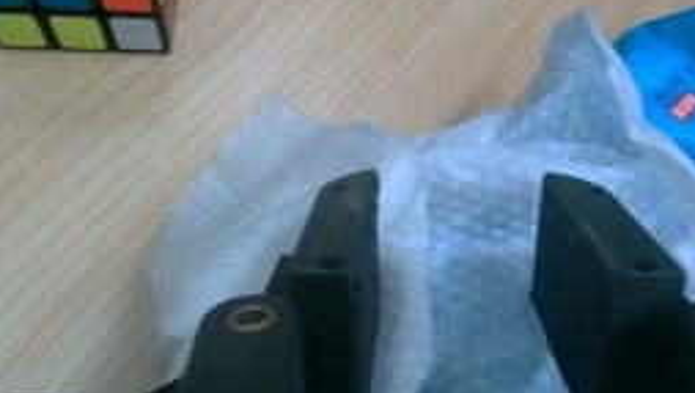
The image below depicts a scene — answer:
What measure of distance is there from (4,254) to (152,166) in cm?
4.8

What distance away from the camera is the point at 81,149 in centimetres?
19.7

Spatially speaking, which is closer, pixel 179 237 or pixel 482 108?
pixel 179 237

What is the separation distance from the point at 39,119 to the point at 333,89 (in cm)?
9.6

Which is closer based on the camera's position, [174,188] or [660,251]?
[660,251]

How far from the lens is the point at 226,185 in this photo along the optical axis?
185 mm

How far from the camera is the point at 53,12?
0.651 feet

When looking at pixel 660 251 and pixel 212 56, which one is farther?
pixel 212 56

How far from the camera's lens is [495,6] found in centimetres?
24.7

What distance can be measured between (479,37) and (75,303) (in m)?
0.172

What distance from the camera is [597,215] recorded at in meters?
0.086

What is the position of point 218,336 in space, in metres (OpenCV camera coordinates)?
(-0.015, 0.016, 0.070)

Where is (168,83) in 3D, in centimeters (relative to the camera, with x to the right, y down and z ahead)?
(-6.1, -3.9, 21.2)

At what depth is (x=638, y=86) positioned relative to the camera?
0.485 feet

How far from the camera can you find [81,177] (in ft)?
0.632

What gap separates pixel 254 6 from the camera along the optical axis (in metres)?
0.233

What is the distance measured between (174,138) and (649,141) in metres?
0.145
